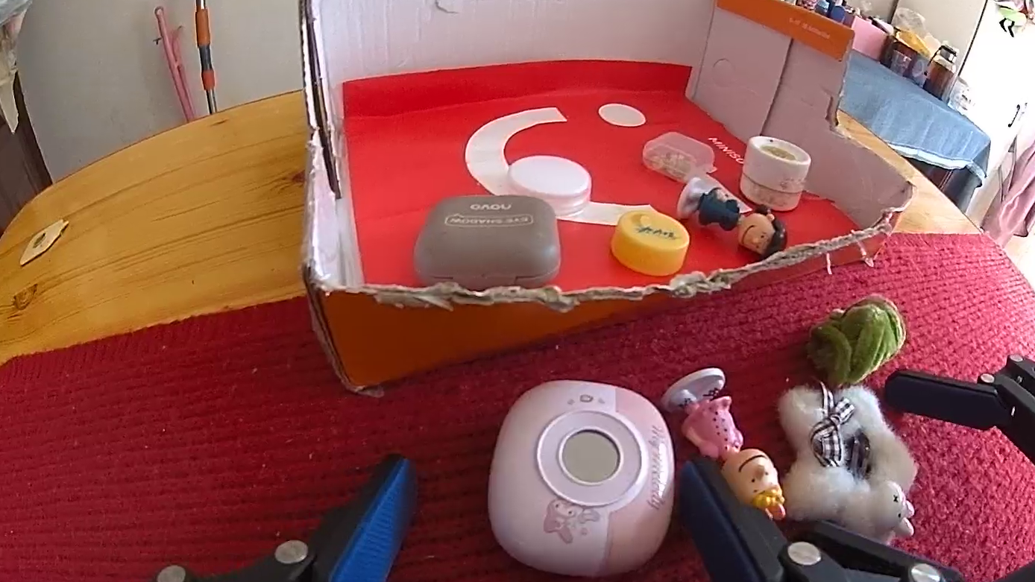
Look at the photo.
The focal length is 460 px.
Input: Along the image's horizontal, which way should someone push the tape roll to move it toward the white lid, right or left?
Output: Left
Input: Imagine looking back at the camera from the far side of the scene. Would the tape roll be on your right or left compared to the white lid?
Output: Left
